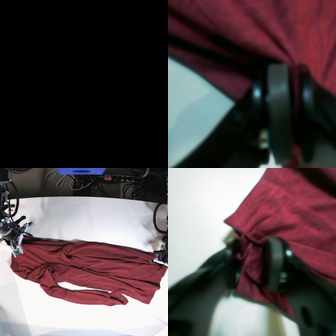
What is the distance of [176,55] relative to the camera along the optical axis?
0.121 meters

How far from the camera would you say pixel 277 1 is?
120mm

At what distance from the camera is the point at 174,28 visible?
0.117 metres

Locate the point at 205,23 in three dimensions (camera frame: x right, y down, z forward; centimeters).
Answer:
(-2.0, -2.7, 11.5)

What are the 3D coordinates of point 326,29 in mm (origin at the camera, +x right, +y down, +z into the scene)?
(41, -30, 127)

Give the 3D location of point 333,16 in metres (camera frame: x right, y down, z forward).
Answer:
(0.045, -0.037, 0.127)

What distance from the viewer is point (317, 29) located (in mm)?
126

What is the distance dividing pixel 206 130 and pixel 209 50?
0.135 ft

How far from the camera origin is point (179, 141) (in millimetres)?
127

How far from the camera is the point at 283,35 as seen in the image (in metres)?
0.121

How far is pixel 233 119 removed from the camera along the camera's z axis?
85 millimetres

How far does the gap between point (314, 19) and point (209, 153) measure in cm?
9.1

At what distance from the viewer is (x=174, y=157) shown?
0.417 ft

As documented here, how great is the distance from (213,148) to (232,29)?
62mm

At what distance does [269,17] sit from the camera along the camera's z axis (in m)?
0.120
